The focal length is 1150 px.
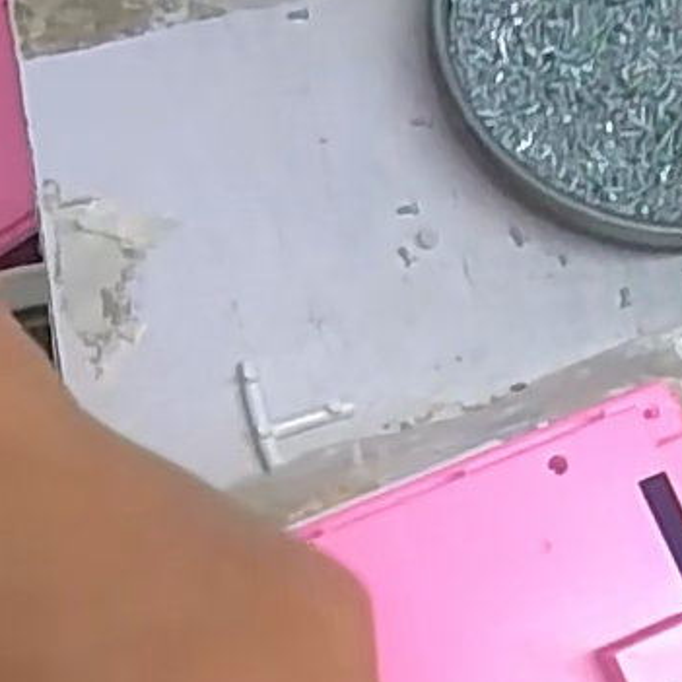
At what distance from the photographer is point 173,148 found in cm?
35.2

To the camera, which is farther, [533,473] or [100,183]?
[100,183]

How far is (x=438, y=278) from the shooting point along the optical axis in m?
0.337

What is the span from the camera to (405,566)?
251 millimetres

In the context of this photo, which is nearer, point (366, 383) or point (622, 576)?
point (622, 576)

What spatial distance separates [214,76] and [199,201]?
0.139 ft

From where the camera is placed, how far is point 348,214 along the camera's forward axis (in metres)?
0.343

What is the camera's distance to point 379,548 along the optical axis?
0.252 metres

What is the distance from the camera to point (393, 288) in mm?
337

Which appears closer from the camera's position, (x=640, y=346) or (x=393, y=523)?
(x=393, y=523)

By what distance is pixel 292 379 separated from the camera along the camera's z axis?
0.327m

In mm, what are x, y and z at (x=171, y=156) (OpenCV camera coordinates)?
(-50, -55, 351)

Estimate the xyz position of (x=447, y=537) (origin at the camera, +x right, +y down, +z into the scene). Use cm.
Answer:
(2.4, 4.4, 25.3)

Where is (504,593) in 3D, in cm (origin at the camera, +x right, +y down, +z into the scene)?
(3.6, 5.6, 25.0)

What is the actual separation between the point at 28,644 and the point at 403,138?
232 mm

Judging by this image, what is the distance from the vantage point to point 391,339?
0.331 meters

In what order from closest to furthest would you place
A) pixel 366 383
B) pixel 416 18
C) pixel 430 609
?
pixel 430 609 < pixel 366 383 < pixel 416 18

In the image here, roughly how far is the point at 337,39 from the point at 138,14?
2.43 inches

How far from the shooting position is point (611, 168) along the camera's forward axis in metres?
0.333

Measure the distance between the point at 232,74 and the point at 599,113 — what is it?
113mm

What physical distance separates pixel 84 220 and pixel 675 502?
0.190 meters

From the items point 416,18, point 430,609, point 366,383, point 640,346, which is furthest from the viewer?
point 416,18

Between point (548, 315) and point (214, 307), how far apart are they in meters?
0.097
